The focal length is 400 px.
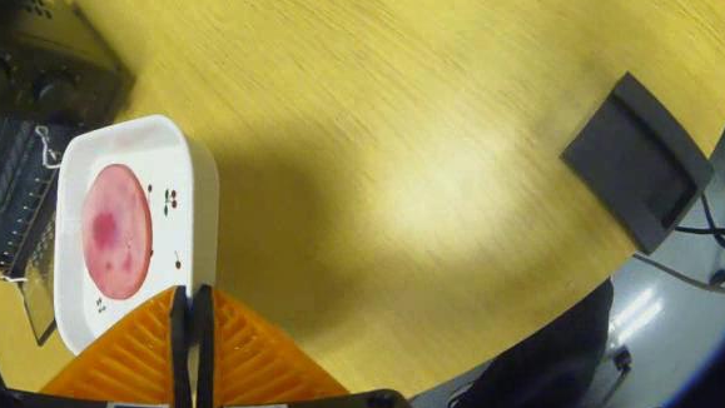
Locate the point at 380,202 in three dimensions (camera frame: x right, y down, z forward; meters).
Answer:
(0.010, -0.001, 0.230)

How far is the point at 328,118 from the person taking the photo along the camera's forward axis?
0.804 feet

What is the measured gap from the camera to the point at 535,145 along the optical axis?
0.653 feet

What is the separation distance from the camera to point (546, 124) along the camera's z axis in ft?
0.646

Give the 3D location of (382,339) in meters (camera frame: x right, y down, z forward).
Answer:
(0.018, 0.089, 0.222)

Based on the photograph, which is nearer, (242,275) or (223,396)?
(223,396)

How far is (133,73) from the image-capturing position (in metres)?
0.323

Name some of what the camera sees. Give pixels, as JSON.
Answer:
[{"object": "white plate", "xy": [134, 152]}]

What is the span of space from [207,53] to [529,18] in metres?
0.251

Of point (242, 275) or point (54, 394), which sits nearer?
point (54, 394)

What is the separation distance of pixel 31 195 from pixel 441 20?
0.422m

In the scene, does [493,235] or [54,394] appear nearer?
[54,394]

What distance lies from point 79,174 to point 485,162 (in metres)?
0.228

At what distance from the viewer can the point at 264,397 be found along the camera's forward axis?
8.8 centimetres

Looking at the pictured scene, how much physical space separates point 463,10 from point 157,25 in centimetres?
29.1

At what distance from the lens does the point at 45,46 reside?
21.9 cm

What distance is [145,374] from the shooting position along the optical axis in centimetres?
8.6

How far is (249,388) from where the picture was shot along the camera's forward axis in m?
0.090
